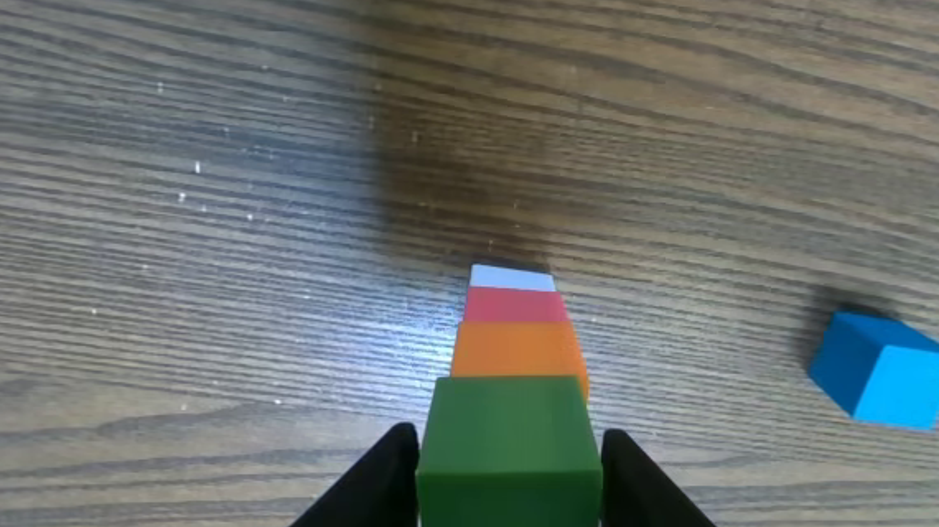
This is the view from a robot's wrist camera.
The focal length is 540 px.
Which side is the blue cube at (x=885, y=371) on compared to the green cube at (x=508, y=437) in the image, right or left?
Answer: Right
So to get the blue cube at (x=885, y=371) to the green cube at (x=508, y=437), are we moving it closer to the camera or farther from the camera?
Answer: Closer
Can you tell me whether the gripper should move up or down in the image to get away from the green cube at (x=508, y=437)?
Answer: Down
